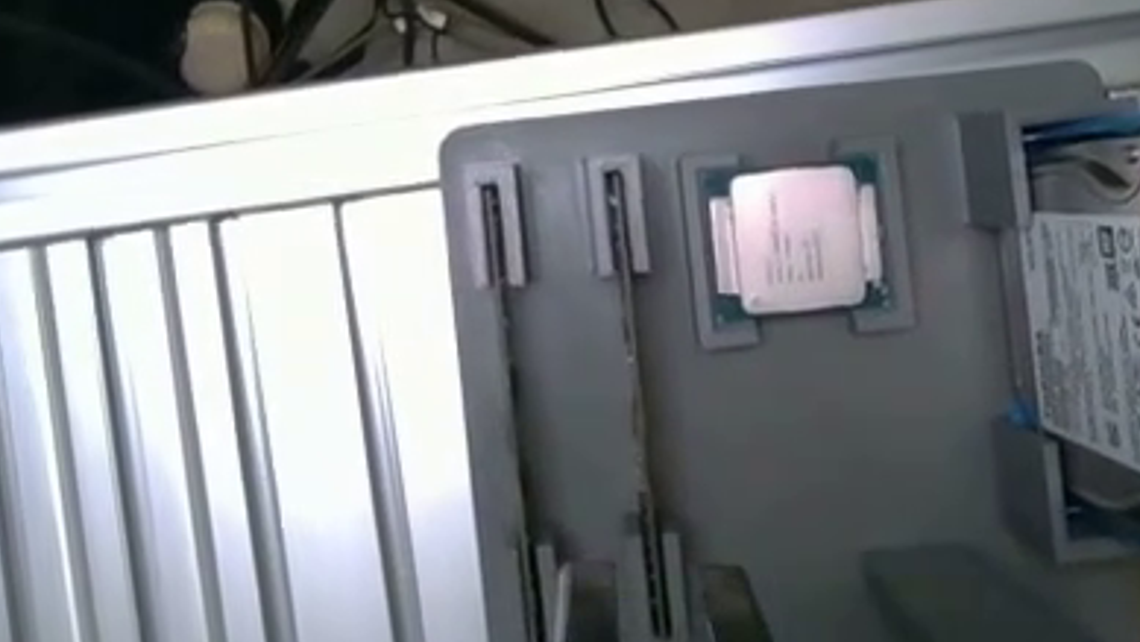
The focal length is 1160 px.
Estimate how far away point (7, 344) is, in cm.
36.0
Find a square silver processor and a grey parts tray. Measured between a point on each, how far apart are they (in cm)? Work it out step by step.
Square silver processor: pixel (792, 227), depth ≈ 34.2 cm
Grey parts tray: pixel (663, 429), depth ≈ 35.1 cm
Difference in the image plane ≈ 7.2 cm
Depth difference = 35.1 − 34.2 = 0.9 cm
Straight-line distance = √(difference in the image plane² + depth difference²) = √(7.2² + 0.9²) = 7.3 cm
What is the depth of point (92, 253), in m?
0.362
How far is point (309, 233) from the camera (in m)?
0.363
